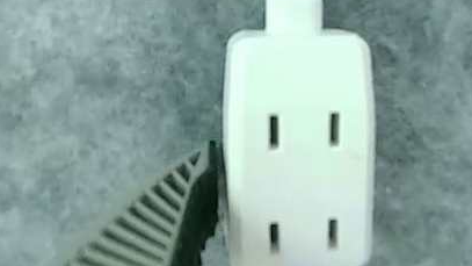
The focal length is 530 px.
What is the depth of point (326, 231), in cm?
10.1
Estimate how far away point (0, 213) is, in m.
0.122
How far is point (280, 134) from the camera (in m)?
0.099
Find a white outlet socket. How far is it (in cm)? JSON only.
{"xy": [299, 146], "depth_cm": 10.0}
